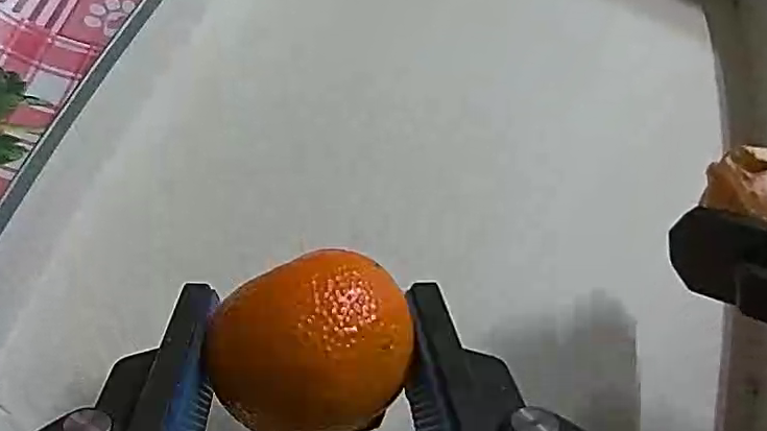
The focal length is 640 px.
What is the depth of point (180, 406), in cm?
8.3
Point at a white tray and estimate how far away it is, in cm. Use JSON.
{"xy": [477, 64], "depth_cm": 20.2}
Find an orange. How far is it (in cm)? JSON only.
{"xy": [309, 345], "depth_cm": 9.1}
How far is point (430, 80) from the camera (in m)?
0.197
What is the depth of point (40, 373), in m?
0.141
